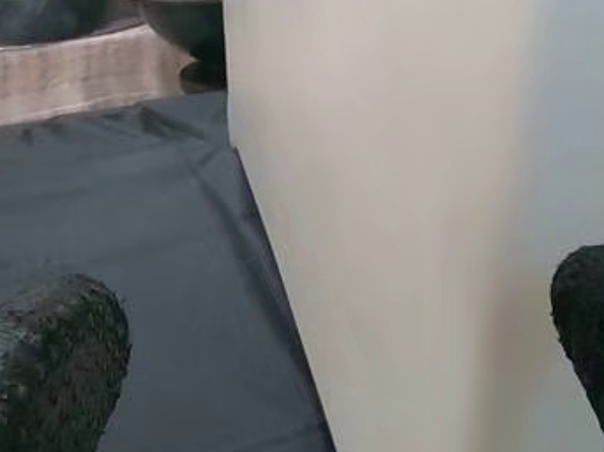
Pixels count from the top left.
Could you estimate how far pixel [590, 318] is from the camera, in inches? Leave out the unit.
3.6

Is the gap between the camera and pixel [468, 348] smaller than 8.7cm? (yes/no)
No.

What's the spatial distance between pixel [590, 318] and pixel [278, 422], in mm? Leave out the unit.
249

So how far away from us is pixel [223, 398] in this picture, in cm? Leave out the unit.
34.1

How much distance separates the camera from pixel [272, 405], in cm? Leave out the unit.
33.5

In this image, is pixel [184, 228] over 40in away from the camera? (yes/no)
No.

